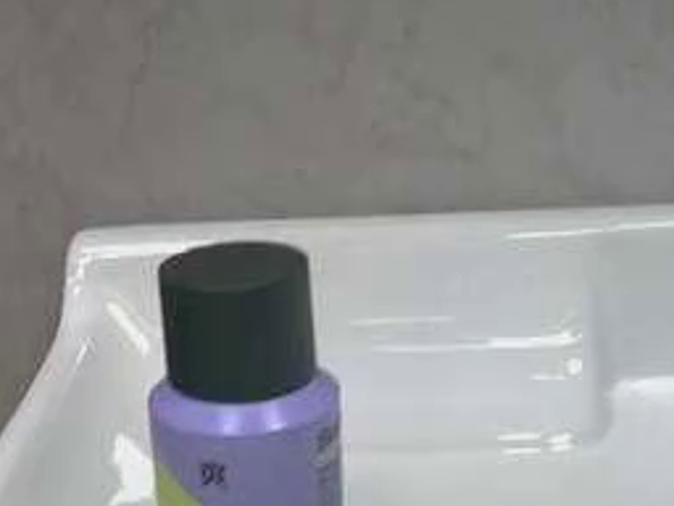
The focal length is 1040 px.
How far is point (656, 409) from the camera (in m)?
0.400
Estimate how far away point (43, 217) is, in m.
0.458
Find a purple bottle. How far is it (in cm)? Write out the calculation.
Pixel: (246, 451)
Edges: (154, 442), (338, 437)
Size in pixels = √((338 - 154)² + (442 - 437)²) = 184 px
Physical size ≈ 4.1 cm
Distance = focal length × physical size / size in pixels = 1040 × 4.1 / 184 = 23.2 cm
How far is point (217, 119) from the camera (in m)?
0.434
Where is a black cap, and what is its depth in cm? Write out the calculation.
Pixel: (235, 296)
Edges: (165, 327), (312, 317)
Size in pixels = √((312 - 165)² + (327 - 317)²) = 147 px
Physical size ≈ 3.2 cm
Distance = focal length × physical size / size in pixels = 1040 × 3.2 / 147 = 22.6 cm
